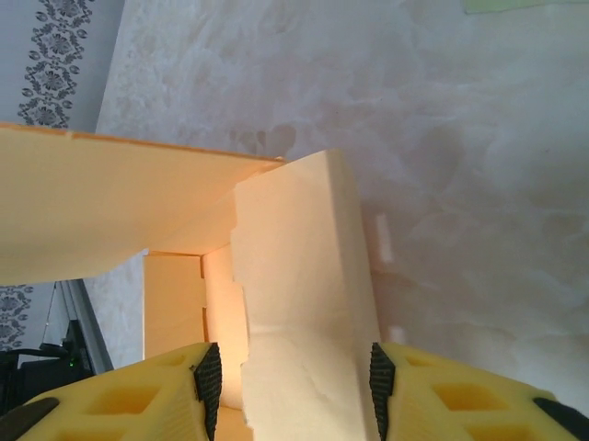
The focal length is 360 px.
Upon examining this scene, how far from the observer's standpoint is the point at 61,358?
44.9 centimetres

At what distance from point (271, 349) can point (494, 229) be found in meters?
0.083

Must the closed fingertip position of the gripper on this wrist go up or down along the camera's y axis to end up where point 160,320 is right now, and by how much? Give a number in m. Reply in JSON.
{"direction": "down", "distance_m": 0.025}

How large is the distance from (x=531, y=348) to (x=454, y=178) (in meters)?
0.061

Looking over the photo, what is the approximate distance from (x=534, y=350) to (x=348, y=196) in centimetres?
7.3

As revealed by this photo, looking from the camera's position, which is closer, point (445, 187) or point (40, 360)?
point (445, 187)

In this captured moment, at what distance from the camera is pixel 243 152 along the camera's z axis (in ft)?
0.810

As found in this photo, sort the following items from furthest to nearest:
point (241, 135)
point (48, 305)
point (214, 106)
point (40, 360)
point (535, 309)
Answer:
point (48, 305)
point (40, 360)
point (214, 106)
point (241, 135)
point (535, 309)

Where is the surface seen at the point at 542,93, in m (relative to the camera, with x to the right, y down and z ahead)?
(0.080, -0.042, 0.115)

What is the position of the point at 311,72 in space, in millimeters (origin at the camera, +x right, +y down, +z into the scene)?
(9, -86, 203)

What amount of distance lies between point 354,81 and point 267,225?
9.9 cm

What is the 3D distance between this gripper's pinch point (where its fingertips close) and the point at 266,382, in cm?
2.5

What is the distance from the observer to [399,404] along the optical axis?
0.071 metres

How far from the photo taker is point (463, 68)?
0.136 m

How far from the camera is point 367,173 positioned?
0.164 metres

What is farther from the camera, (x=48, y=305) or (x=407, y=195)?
(x=48, y=305)

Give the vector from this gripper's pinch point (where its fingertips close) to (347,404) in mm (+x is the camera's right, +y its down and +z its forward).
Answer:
(14, 14, 5)

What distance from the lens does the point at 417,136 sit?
147mm

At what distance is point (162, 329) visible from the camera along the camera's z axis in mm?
224

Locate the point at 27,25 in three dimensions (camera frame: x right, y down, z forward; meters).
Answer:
(-0.413, -0.308, 0.554)

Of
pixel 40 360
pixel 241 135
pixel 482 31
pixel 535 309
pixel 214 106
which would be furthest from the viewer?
pixel 40 360

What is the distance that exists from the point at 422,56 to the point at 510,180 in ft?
0.217

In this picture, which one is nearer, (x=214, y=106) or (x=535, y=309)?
(x=535, y=309)

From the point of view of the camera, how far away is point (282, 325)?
0.111 metres

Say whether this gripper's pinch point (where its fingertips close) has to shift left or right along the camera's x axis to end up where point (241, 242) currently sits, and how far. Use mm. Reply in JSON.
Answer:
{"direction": "left", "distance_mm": 19}

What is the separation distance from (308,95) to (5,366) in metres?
0.447

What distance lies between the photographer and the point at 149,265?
0.761ft
